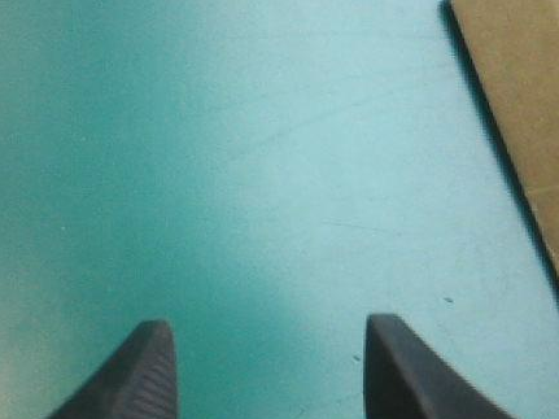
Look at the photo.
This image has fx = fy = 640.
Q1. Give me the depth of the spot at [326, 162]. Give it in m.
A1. I'd say 0.261 m.

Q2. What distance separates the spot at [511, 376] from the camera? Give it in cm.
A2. The depth is 25.5 cm.

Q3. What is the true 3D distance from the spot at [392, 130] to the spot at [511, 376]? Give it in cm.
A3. It's about 10.7 cm.

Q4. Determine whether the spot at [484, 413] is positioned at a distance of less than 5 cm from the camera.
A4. No

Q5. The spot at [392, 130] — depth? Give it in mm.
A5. 265 mm or so.

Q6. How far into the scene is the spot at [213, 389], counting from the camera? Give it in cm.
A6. 24.8 cm.

